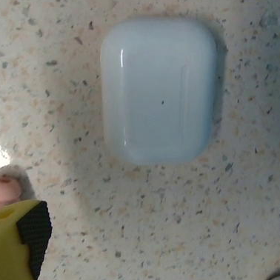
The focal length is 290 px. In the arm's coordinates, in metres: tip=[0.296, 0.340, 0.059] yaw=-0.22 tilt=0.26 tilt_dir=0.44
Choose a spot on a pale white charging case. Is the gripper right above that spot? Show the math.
Pale white charging case: pixel (159, 90)
Going straight down, the gripper lands at: (151, 171)
Error right in the picture ≈ 0.004 m
Error up in the picture ≈ 0.034 m
Picture right, in the arm's axes = (cos(yaw), sin(yaw)) = (cos(-0.22), sin(-0.22)) = (0.976, -0.218)
Picture up, in the arm's axes = (-sin(yaw), cos(yaw)) = (0.218, 0.976)
Move = error right × picture right + error up × picture up = 0.004 × (0.976, -0.218) + 0.034 × (0.218, 0.976) = (0.011, 0.032) m
New position = tip + move = (0.296, 0.340) + (0.011, 0.032) = (0.307, 0.372) m
Length of the move = √(0.011² + 0.032²) = 0.034 m
Lined up (within 0.02 m)? 0.034 ≥ 0.02, so no
